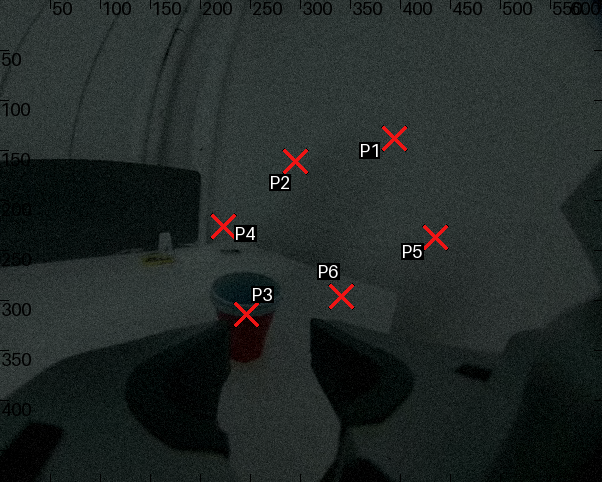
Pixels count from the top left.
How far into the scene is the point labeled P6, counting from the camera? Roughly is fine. It's roughly 36 centimeters from the lens.
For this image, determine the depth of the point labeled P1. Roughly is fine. Maybe 44 centimeters.
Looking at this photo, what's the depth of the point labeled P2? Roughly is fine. The camera is 60 centimeters from the point labeled P2.
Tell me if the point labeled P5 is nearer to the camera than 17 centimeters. no
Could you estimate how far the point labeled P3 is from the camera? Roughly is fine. About 14 centimeters.
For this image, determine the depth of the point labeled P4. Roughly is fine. Its depth is about 73 centimeters.
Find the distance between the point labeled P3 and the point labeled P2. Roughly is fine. Somewhere around 58 centimeters.
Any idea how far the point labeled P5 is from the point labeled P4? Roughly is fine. It comes to 77 centimeters.
